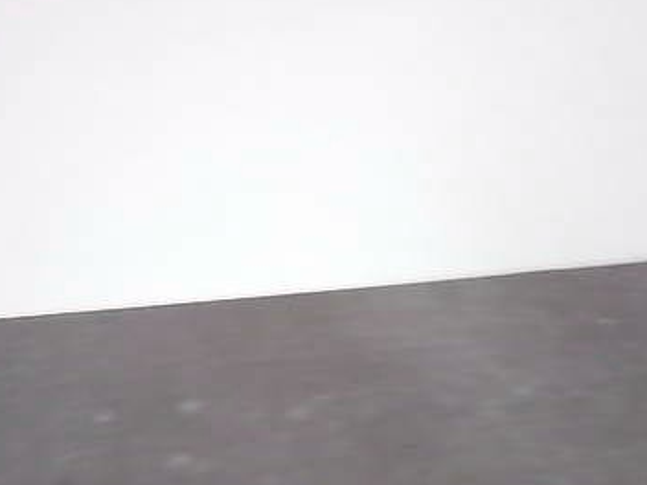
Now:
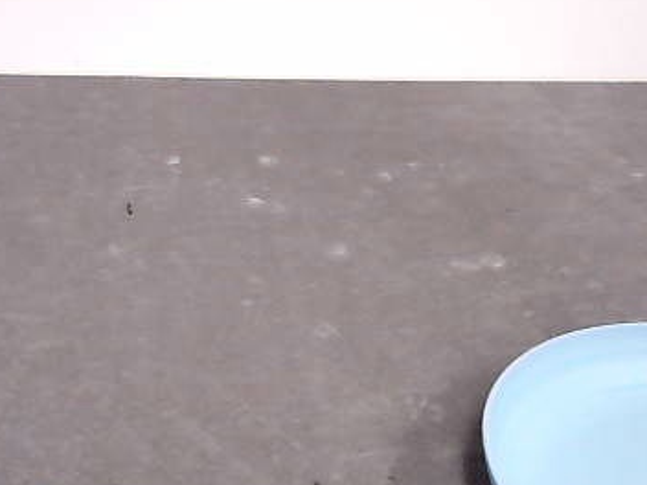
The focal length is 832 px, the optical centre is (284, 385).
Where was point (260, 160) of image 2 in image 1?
[183, 408]
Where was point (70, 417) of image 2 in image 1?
out of view
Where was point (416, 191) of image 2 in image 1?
[325, 432]
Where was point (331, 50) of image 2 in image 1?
[244, 272]
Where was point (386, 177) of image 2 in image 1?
[299, 416]
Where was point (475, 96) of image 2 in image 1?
[376, 305]
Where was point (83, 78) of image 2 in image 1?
[15, 318]
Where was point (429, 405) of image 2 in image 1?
out of view
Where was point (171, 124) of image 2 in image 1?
[99, 369]
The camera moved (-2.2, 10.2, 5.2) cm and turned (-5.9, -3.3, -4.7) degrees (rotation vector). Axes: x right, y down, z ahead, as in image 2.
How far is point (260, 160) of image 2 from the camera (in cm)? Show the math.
In image 1: (183, 408)
Lens distortion: small
With the camera's turn undone = (183, 408) rotated by (5.9, 3.3, 4.7) degrees = (233, 316)
Parallax in y = 316 - 160 = 156 px
Pixels from centre = 316 - 385 = -69 px
Depth = (focal length * move down - pixels from centre * move ahead) / parallax = (832 * 10.2 - (-69) * 5.2) / 156 = (8486.4 - (-358.8)) / 156 = 8845.2 / 156 = 56.7 cm
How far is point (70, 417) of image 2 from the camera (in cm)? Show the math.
In image 1: out of view, so can't triangulate
Depth by eye: about 32.8 cm
